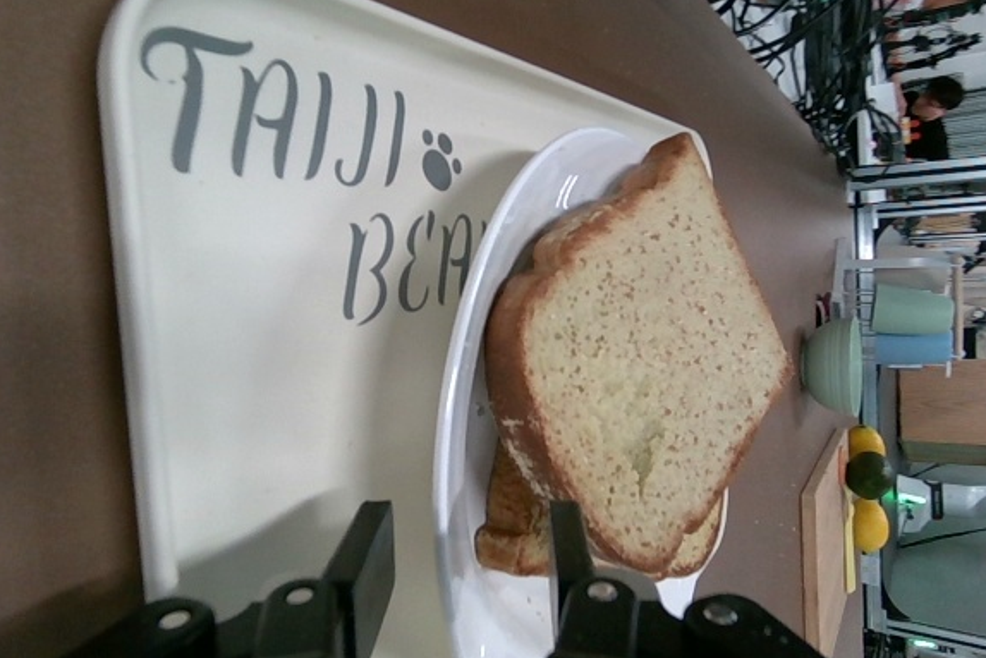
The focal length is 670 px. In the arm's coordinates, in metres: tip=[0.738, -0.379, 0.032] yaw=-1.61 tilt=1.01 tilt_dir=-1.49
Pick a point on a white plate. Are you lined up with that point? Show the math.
White plate: pixel (497, 612)
Going straight down, the gripper lands at: (448, 532)
Error right in the picture ~ 0.052 m
Error up in the picture ~ -0.046 m
Picture right, in the arm's axes = (cos(yaw), sin(yaw)) = (cos(-1.61), sin(-1.61)) = (-0.039, -0.999)
Picture up, in the arm's axes = (-sin(yaw), cos(yaw)) = (0.999, -0.039)
Move = error right * picture right + error up * picture up = 0.052 * (-0.039, -0.999) + (-0.046) * (0.999, -0.039) = (-0.048, -0.050) m
New position = tip + move = (0.738, -0.379) + (-0.048, -0.050) = (0.690, -0.429) m
Distance to move = sqrt((-0.048)**2 + (-0.050)**2) = 0.069 m
Lined up (within 0.02 m)? 0.069 >= 0.02, so no
